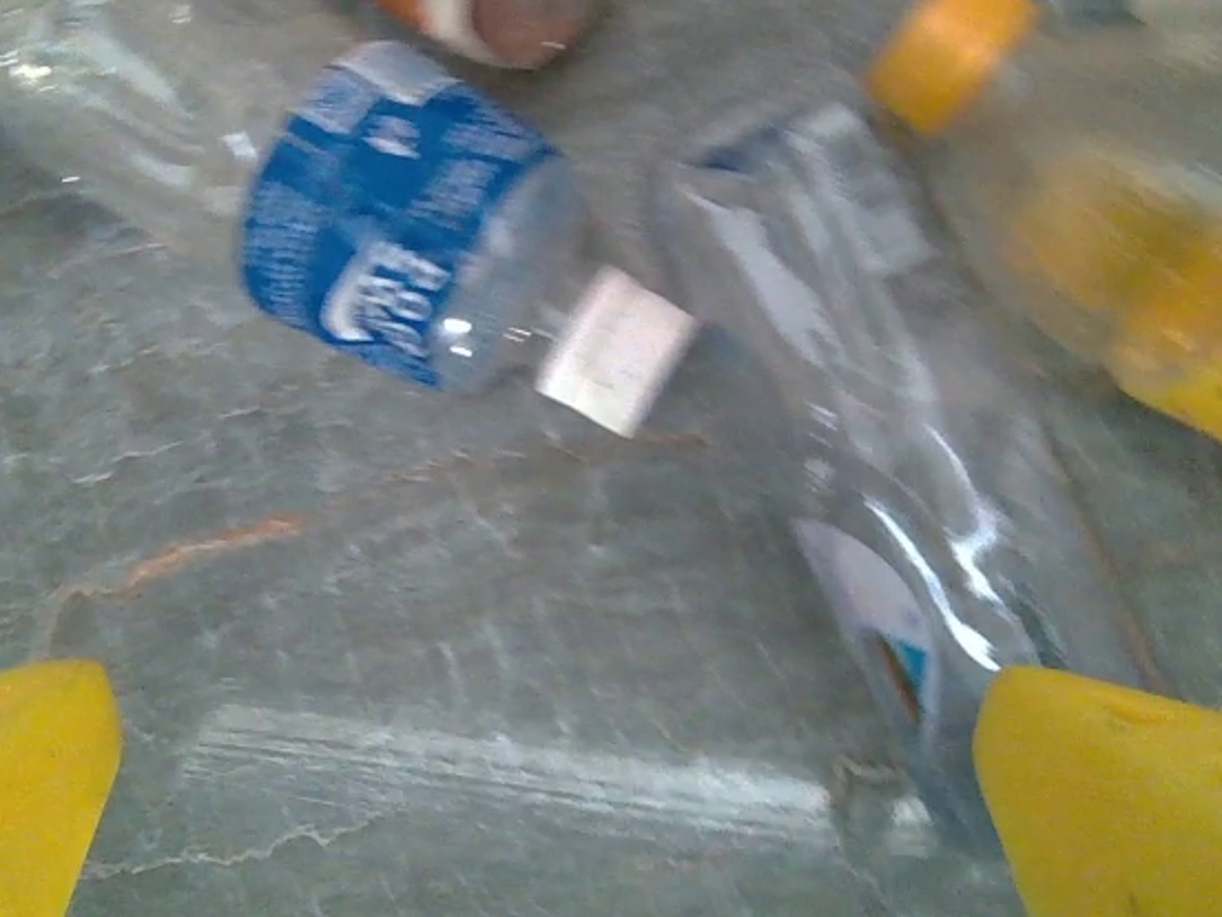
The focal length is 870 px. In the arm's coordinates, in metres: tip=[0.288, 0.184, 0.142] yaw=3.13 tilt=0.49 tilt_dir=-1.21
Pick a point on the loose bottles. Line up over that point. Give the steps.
Loose bottles: at (381, 253)
Where the gripper would land: (643, 518)
Gap right in the picture ≈ -0.044 m
Gap up in the picture ≈ 0.059 m
Picture right, in the arm's axes = (cos(yaw), sin(yaw)) = (cos(3.13), sin(3.13)) = (-1.000, 0.012)
Picture up, in the arm's axes = (-sin(yaw), cos(yaw)) = (-0.012, -1.000)
Move = gap right × picture right + gap up × picture up = -0.044 × (-1.000, 0.012) + 0.059 × (-0.012, -1.000) = (0.043, -0.060) m
Goal = tip + move = (0.288, 0.184) + (0.043, -0.060) = (0.331, 0.124) m
Distance to move = √(0.043² + (-0.060)²) = 0.074 m
Lined up to begin with (within 0.02 m)? 0.074 ≥ 0.02, so no
